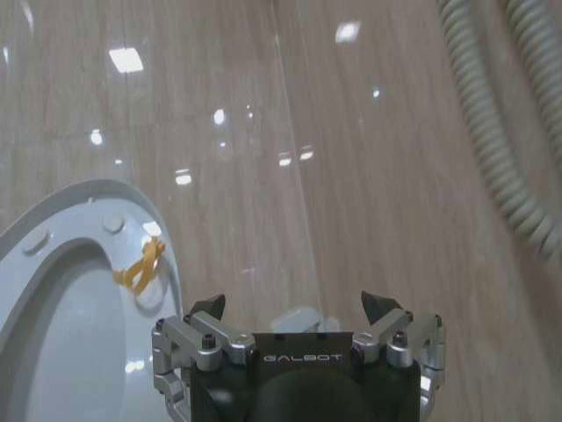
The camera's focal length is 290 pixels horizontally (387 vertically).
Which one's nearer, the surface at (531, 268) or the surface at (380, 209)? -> surface at (531, 268)
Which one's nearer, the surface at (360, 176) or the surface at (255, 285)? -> surface at (360, 176)
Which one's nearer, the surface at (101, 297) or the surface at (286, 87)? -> surface at (101, 297)
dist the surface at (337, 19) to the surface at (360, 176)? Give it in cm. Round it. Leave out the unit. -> 18
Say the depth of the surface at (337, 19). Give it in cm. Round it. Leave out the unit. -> 43
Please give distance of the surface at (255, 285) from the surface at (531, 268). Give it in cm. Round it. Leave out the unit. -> 66
